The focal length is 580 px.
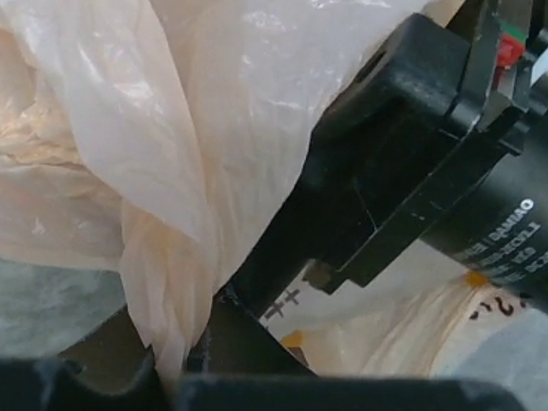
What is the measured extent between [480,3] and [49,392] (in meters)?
0.119

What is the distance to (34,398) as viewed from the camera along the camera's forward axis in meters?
0.034

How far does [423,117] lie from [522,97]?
2.3cm

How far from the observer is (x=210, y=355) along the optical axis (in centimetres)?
8.3

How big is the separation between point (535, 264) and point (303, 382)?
0.453 feet

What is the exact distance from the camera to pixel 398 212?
0.434 feet

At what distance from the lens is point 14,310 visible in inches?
9.45

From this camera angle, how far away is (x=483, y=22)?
116 millimetres

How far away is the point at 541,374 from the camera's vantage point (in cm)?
41.0

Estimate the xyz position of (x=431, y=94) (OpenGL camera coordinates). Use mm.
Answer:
(27, 20, -104)

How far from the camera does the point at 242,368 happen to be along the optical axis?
7.9cm

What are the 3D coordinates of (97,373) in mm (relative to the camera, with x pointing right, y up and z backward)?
(-23, -21, -73)

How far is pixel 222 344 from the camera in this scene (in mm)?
87

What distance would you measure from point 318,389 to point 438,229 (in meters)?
0.132

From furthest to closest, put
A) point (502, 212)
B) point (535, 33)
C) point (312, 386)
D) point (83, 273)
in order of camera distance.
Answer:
point (83, 273) > point (502, 212) > point (535, 33) > point (312, 386)

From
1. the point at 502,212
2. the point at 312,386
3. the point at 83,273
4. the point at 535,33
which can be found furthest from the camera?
the point at 83,273

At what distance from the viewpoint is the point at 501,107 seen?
114mm

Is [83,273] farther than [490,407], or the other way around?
[83,273]

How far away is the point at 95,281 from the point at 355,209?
0.160 meters

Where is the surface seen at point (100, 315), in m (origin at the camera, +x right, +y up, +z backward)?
(-0.079, -0.050, -0.259)

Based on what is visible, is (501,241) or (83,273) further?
(83,273)
